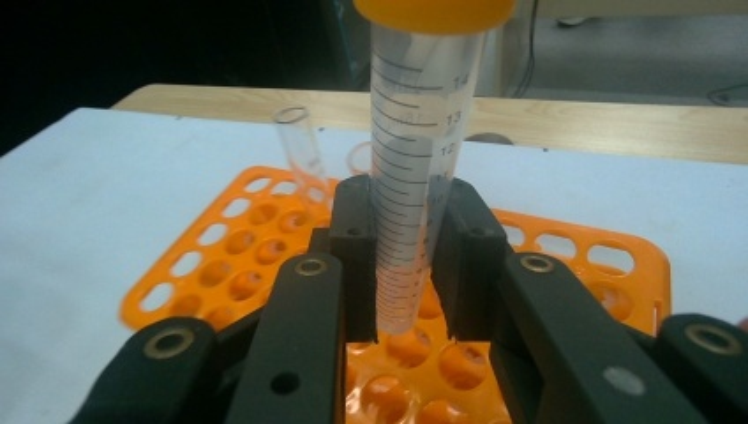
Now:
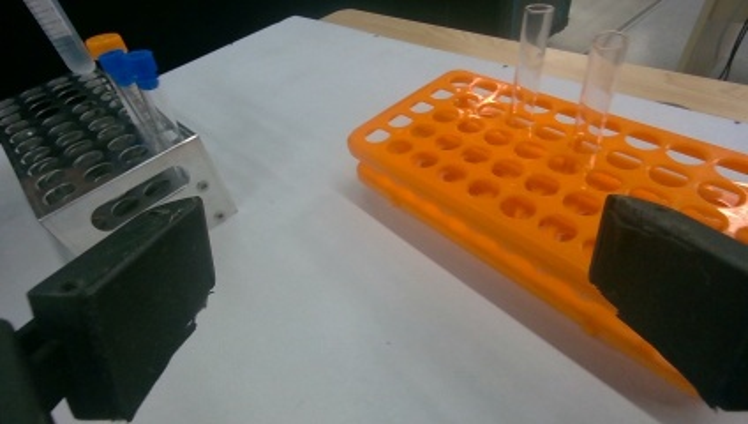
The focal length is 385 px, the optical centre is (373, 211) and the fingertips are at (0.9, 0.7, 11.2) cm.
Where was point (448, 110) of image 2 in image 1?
[246, 232]
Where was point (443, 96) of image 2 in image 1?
[238, 210]
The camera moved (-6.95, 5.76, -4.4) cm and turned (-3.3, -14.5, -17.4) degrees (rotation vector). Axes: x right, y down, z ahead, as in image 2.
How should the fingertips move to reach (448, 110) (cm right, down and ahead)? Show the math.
Same point in image 1: (246, 232)
Lens distortion: small
With the camera's turn undone = (246, 232) rotated by (3.3, 14.5, 17.4) degrees = (349, 187)
Disparity in x = 349 − 448 = -99 px
Pixels from centre = 349 − 373 = -24 px
Depth = (focal length × move right − pixels from centre × move ahead) / disparity = (385 × (-6.95) − (-24) × (-4.4)) / (-99) = (-2675.75 − 105.6) / (-99) = -2781.35 / (-99) = 28.1 cm
Right of the camera = (x − centre x) × depth / focal length = (448 − 373) × 28.1 / 385 = 5.5 cm
Down from the camera = (y − centre y) × depth / focal length = (110 − 211) × 28.1 / 385 = -7.4 cm
Offset = (right, down, depth) − fingertips = (5.5, -7.4, 28.1) − (0.9, 0.7, 11.2) = (4.6, -8.1, 16.9) cm
Between the fingers? no
